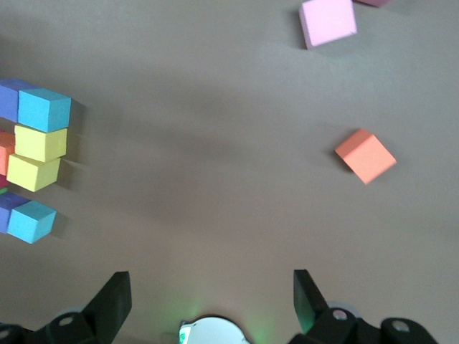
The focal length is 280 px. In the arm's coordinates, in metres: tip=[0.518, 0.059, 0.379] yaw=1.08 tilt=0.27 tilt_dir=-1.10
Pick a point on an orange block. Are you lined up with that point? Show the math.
Orange block: at (362, 150)
Going straight down, the gripper lands at: (255, 137)
Error right in the picture ≈ 0.175 m
Error up in the picture ≈ -0.004 m
Picture right, in the arm's axes = (cos(yaw), sin(yaw)) = (cos(1.08), sin(1.08)) = (0.471, 0.882)
Picture up, in the arm's axes = (-sin(yaw), cos(yaw)) = (-0.882, 0.471)
Move = error right * picture right + error up * picture up = 0.175 * (0.471, 0.882) + (-0.004) * (-0.882, 0.471) = (0.086, 0.152) m
Target = tip + move = (0.518, 0.059) + (0.086, 0.152) = (0.604, 0.211) m
Distance to move = sqrt(0.086^2 + 0.152^2) = 0.175 m
Lined up (within 0.02 m)? 0.175 >= 0.02, so no
